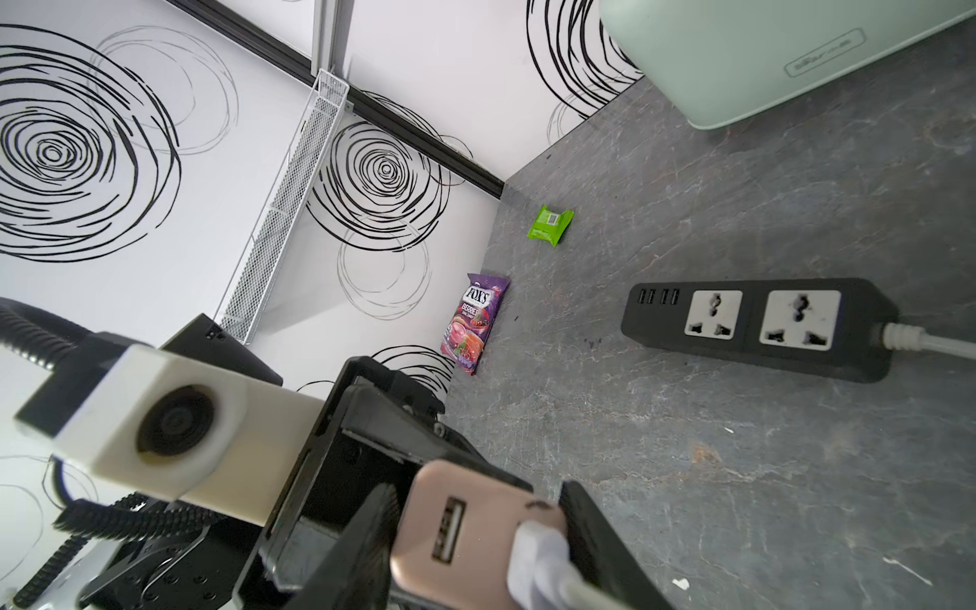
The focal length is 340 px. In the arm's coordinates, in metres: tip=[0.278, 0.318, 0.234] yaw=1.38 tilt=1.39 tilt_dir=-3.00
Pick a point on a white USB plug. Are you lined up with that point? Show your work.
White USB plug: pixel (539, 565)
Spot straight below the gripper: (852, 563)
Error right in the image ≈ 0.020 m (as if seen from straight overhead; perspective puts the point's pixel left of the landing spot)
Error up in the image ≈ -0.015 m
Image right, in the arm's axes = (cos(yaw), sin(yaw)) = (cos(1.38), sin(1.38)) = (0.190, 0.982)
Image up, in the arm's axes = (-sin(yaw), cos(yaw)) = (-0.982, 0.190)
Move = error right × image right + error up × image up = 0.020 × (0.190, 0.982) + (-0.015) × (-0.982, 0.190) = (0.019, 0.017) m
New position = tip + move = (0.278, 0.318) + (0.019, 0.017) = (0.297, 0.335) m
Length of the move = √(0.019² + 0.017²) = 0.025 m
Lined up (within 0.02 m)? 0.025 ≥ 0.02, so no
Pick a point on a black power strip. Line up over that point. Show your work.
Black power strip: pixel (760, 327)
Spot straight below the gripper: (852, 563)
Error right in the image ≈ 0.029 m (as if seen from straight overhead; perspective puts the point's pixel left of the landing spot)
Error up in the image ≈ 0.114 m
Image right, in the arm's axes = (cos(yaw), sin(yaw)) = (cos(1.38), sin(1.38)) = (0.190, 0.982)
Image up, in the arm's axes = (-sin(yaw), cos(yaw)) = (-0.982, 0.190)
Move = error right × image right + error up × image up = 0.029 × (0.190, 0.982) + 0.114 × (-0.982, 0.190) = (-0.106, 0.050) m
New position = tip + move = (0.278, 0.318) + (-0.106, 0.050) = (0.172, 0.368) m
Length of the move = √((-0.106)² + 0.050²) = 0.117 m
Lined up to begin with (within 0.02 m)? 0.117 ≥ 0.02, so no
